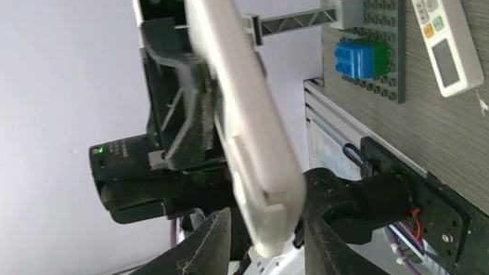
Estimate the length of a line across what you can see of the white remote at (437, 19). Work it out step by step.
Real size ≈ 3.6 cm
Edges: (420, 25), (463, 12)
Size in the image = √((463 − 420)² + (25 − 12)²) = 45 px
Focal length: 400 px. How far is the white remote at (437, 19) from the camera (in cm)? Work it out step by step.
Distance from the camera = focal length × real size / size in the image = 400 × 3.6 / 45 = 32.0 cm
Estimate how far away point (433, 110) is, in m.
0.402
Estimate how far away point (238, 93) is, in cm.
14.7
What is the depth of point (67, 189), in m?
0.669
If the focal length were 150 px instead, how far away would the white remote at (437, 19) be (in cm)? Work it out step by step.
Distance from the camera = focal length × real size / size in the image = 150 × 3.6 / 45 = 12.0 cm
